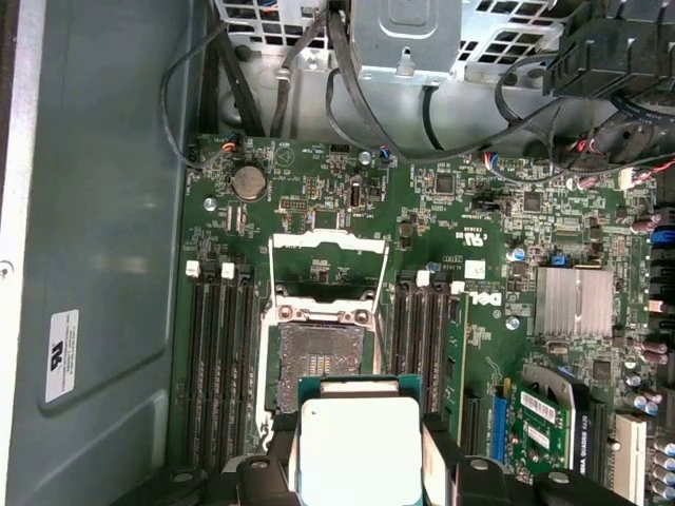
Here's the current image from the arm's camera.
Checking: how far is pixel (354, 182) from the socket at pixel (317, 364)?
Approx. 11.1 cm.
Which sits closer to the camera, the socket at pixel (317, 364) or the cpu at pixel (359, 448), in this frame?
The cpu.
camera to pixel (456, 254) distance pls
Approx. 26.5 cm.
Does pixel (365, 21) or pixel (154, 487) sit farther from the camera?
Pixel (365, 21).
